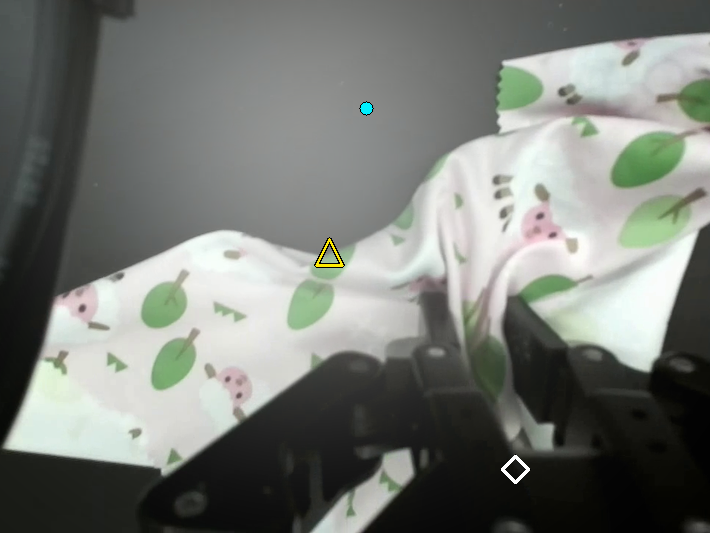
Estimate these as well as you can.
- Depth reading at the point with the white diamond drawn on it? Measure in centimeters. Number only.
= 8.1
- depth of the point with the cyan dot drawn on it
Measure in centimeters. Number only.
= 17.0
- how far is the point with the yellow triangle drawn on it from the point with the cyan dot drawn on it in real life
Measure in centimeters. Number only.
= 4.7
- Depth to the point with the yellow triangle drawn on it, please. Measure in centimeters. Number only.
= 17.7
